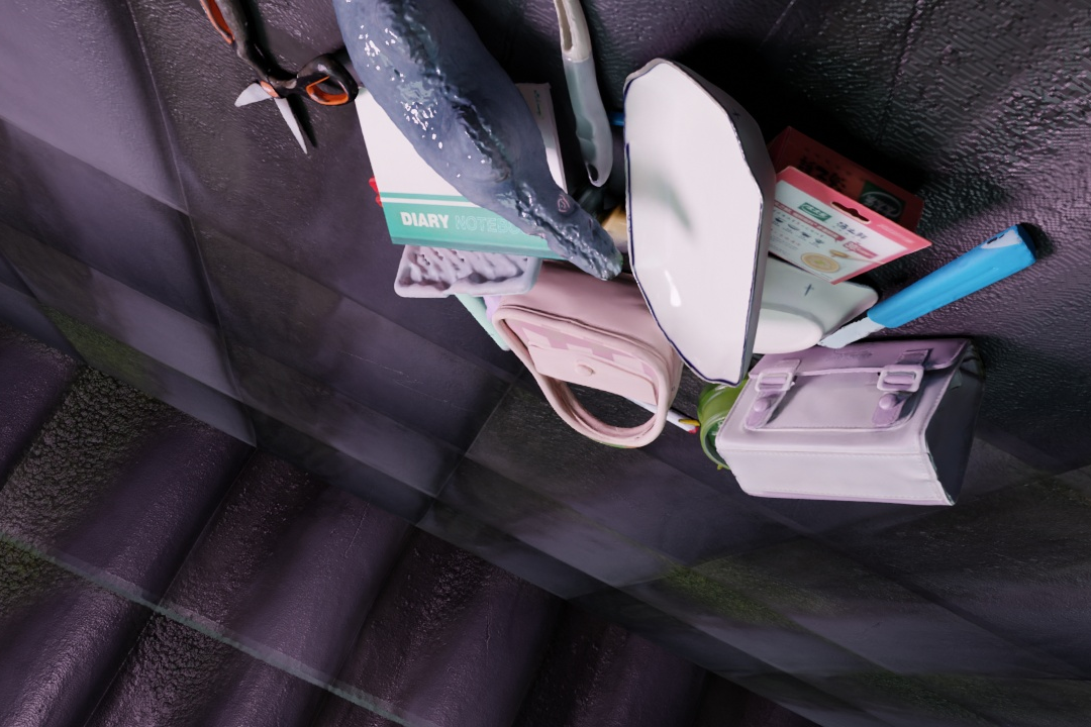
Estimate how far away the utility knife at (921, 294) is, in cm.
72.0
